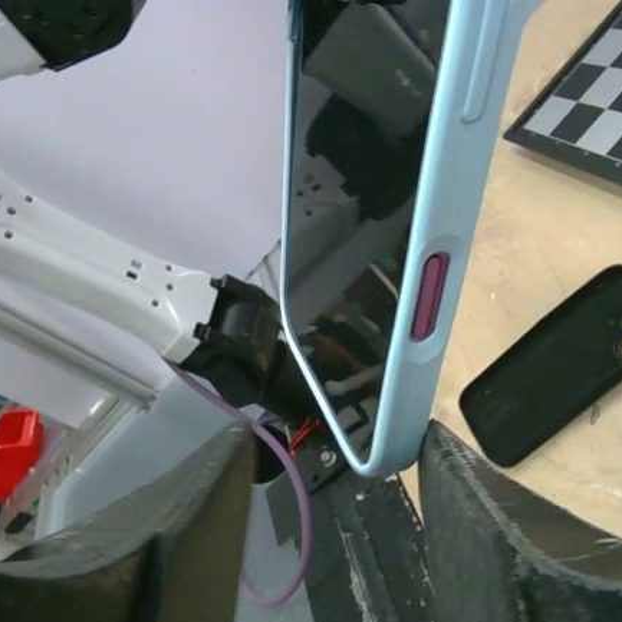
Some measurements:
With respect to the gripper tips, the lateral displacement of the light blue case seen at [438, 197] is 1.7 centimetres right.
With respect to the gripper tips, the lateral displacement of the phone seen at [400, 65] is 1.2 centimetres right.
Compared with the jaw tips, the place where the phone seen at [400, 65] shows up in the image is higher.
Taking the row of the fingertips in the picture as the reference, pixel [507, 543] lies below it.
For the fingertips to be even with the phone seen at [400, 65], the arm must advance 2.3 centimetres.
